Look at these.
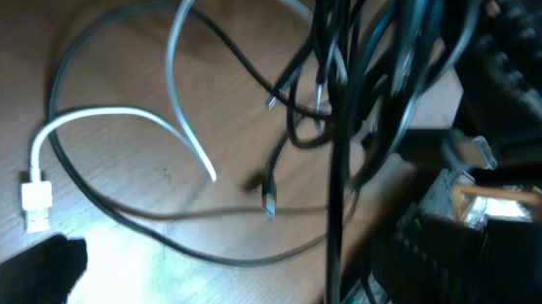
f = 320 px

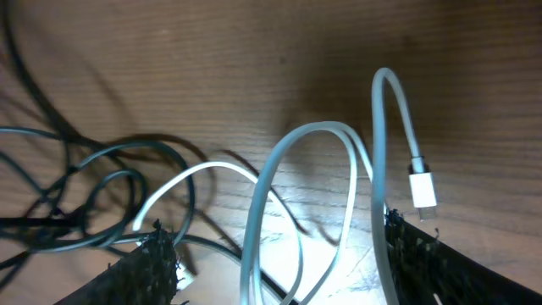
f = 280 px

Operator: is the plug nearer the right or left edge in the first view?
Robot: left
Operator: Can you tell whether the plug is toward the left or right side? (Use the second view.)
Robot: right
